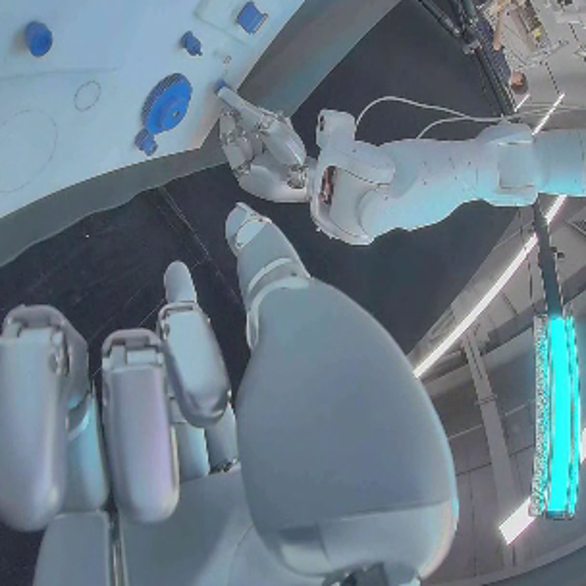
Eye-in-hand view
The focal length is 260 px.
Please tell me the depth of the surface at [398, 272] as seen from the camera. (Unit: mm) About 1185 mm.
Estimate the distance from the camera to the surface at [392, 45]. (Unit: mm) About 786 mm.
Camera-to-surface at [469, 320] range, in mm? About 2054 mm.
